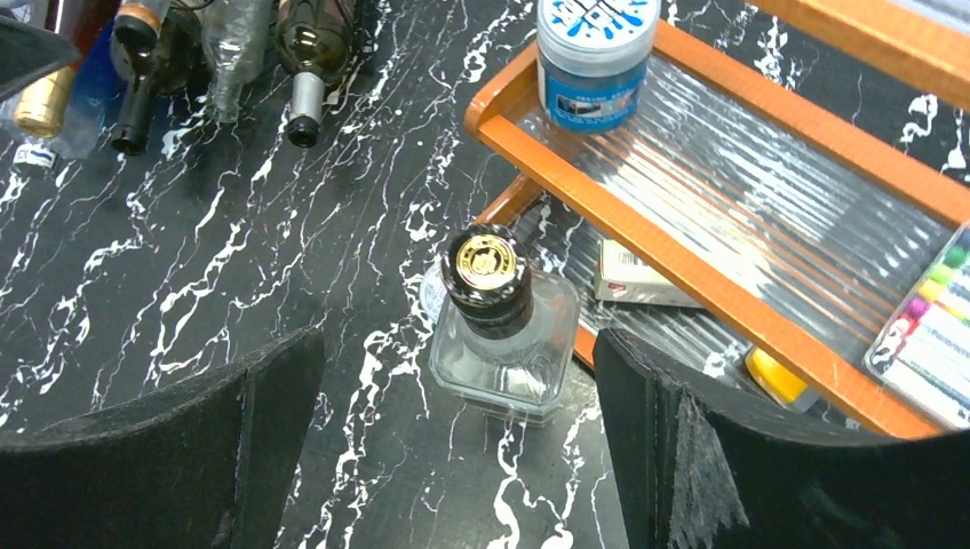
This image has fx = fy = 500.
**If I tell someone to run a cable straight from the camera to one object, which needs more cable, the gold emblem or the wine bottle at [82, 28]?**
The wine bottle.

**First claim: the wine bottle at [82, 28] is closer to the camera than the gold emblem. Second claim: the gold emblem is closer to the camera than the wine bottle at [82, 28]. Which should be accepted, the second claim or the first claim?**
The second claim.

**In a photo editor, should I drag the gold emblem left or right to bring it horizontally closer to the wine bottle at [82, 28]?**
Left.

**With the least rotation, the arm should get the wine bottle at [82, 28] off the edge of the image. Should the camera yaw right or left?**
Right.

